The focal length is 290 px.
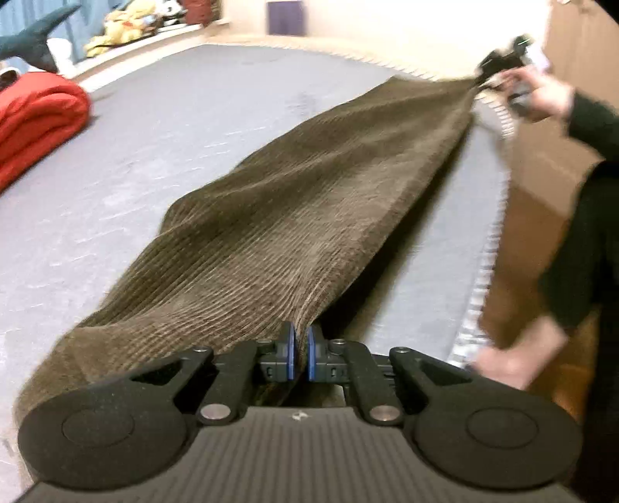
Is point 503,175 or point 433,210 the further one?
point 503,175

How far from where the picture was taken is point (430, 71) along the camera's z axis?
0.755 meters

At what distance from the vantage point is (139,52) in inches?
38.15

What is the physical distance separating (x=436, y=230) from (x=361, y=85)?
0.559m

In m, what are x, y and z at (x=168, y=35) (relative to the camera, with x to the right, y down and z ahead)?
(-0.708, -1.185, 1.027)

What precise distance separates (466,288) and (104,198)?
0.553 metres

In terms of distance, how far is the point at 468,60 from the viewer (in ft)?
2.990

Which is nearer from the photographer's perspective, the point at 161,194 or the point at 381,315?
the point at 381,315

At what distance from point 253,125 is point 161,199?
0.250 metres

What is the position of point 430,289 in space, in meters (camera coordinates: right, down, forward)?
(0.140, 0.031, 0.297)

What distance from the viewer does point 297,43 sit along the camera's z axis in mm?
993

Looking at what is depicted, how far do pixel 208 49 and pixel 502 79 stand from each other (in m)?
1.376

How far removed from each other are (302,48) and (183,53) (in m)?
0.656

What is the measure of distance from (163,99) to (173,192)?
50.5 centimetres

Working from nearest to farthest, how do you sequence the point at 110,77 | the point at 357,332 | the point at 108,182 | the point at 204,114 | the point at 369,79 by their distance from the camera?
the point at 357,332
the point at 108,182
the point at 204,114
the point at 369,79
the point at 110,77

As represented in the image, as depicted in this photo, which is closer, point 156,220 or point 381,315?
point 381,315

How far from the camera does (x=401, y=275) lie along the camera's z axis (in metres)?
0.308

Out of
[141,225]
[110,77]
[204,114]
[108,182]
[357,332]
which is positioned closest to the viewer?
[357,332]

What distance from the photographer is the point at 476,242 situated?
341 millimetres

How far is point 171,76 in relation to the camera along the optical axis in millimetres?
837

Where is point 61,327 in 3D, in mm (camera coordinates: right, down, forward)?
(-294, 79, 249)

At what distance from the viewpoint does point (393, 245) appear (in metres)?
0.333

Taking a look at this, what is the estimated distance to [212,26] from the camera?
3.854 ft
